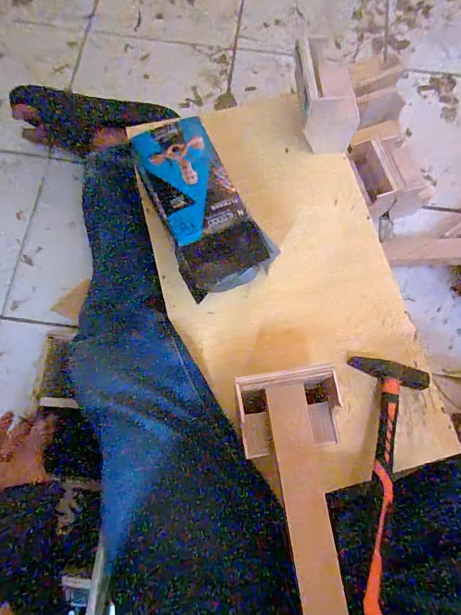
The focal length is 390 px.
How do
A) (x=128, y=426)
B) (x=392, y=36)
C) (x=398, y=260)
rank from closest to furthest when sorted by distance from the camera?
1. (x=128, y=426)
2. (x=398, y=260)
3. (x=392, y=36)

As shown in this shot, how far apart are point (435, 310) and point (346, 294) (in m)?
0.228

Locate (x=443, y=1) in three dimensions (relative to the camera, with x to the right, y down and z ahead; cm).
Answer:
(44.1, -63.5, 80.3)

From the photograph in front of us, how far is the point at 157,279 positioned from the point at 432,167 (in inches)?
21.44

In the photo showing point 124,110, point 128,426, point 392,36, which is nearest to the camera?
point 128,426

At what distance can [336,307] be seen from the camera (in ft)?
1.622

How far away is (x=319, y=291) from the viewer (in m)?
0.501

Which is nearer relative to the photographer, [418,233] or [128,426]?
[128,426]

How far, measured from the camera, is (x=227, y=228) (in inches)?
17.39

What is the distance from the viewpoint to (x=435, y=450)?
44.6 cm

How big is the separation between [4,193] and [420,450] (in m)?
0.751

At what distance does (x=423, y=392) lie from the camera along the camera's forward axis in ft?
1.532

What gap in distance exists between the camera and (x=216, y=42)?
783mm

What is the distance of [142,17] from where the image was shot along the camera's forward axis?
78.9 centimetres

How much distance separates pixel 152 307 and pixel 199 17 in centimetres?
66.7

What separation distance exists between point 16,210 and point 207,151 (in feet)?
1.292

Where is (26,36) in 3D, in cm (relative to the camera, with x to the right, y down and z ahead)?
(-40.9, -54.5, 77.7)

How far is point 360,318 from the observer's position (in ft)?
1.611

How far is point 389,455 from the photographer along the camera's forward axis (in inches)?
16.33

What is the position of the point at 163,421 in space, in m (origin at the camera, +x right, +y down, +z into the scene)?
(-0.076, 0.129, 0.436)

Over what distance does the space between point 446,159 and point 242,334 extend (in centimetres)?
52.8

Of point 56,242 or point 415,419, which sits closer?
point 415,419
